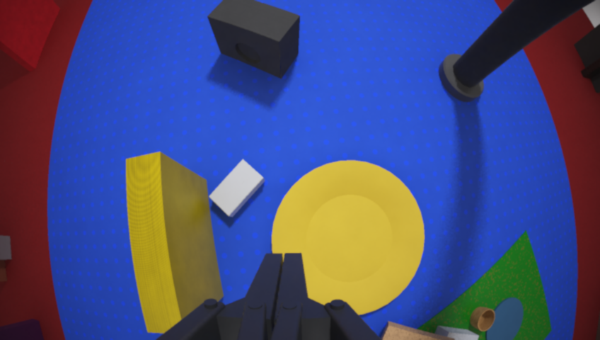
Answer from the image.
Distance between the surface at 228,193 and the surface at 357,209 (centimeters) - 16.5 centimetres
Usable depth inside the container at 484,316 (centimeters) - 2.1 centimetres
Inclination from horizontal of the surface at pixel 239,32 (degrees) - 90°
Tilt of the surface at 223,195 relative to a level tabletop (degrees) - 0°
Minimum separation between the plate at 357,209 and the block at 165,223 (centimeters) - 7.6 centimetres
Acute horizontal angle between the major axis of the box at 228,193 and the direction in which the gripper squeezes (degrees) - 47°
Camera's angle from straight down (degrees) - 13°
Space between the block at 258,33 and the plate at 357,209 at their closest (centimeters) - 14.8 centimetres
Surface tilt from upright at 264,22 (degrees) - 90°
